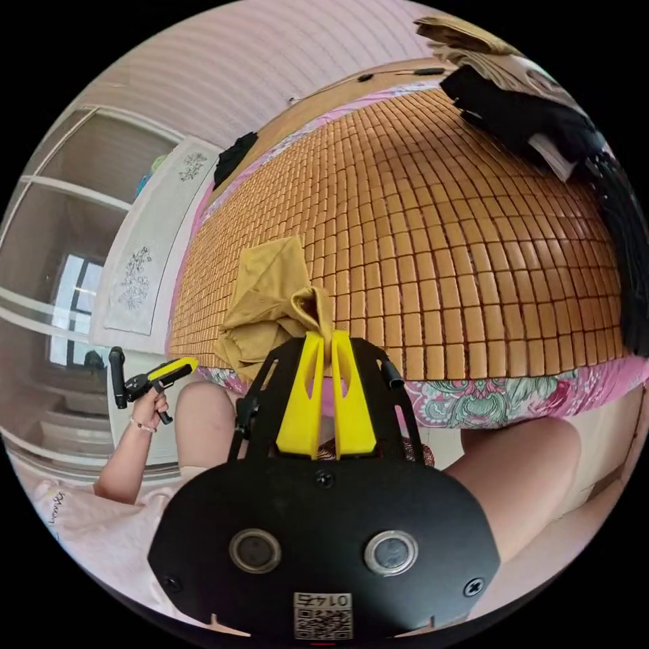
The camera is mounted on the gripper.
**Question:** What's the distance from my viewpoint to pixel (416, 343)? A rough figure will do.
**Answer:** around 225 mm

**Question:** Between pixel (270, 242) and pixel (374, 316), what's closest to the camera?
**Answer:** pixel (374, 316)

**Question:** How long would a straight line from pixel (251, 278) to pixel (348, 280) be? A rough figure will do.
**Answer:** around 281 mm

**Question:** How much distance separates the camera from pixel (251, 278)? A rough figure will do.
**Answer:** around 454 mm

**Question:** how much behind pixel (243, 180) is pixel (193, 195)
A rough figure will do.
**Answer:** around 345 mm

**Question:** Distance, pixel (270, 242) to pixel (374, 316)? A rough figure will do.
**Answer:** around 344 mm

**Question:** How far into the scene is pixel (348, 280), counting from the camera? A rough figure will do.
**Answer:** around 300 mm

